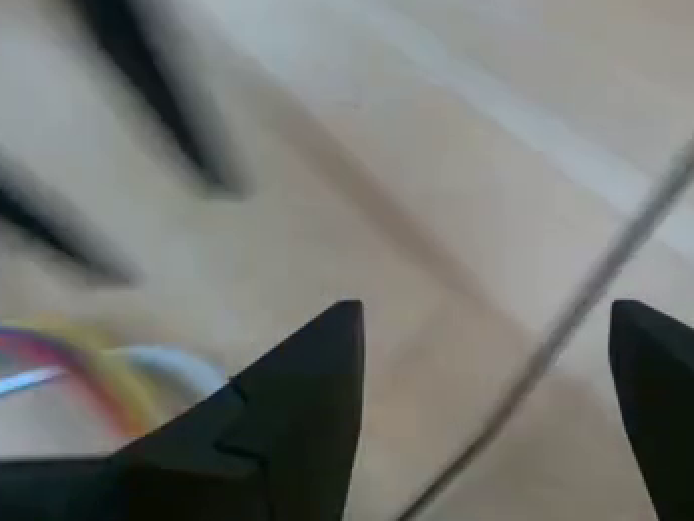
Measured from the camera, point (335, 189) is 0.191 meters away.
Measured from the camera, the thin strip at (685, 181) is 0.146 meters away.
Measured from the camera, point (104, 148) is 0.241 meters away.
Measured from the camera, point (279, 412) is 0.068 meters away.
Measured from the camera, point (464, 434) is 0.155 meters away.
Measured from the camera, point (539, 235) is 0.159 meters away.
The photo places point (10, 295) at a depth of 0.239 meters.
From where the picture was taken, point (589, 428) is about 0.142 meters away.
